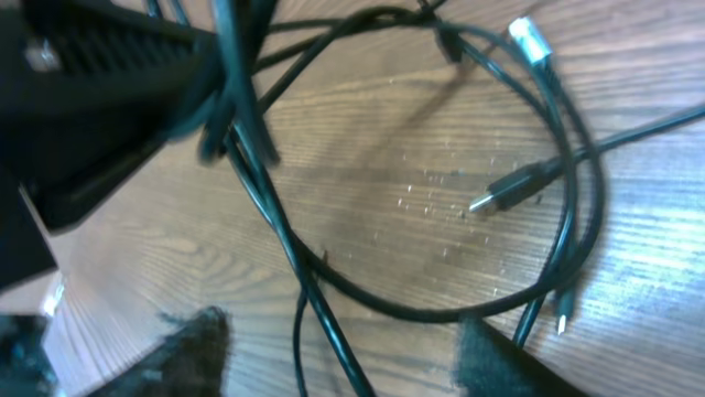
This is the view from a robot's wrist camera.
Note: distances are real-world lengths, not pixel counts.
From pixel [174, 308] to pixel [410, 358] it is 288 millimeters.
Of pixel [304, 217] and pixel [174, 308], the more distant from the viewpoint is pixel [174, 308].
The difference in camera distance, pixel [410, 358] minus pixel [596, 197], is 37 millimeters.
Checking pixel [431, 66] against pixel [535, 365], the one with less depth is pixel [535, 365].
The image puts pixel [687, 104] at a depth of 151 millimeters.
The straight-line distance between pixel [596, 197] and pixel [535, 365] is 130 millimeters.
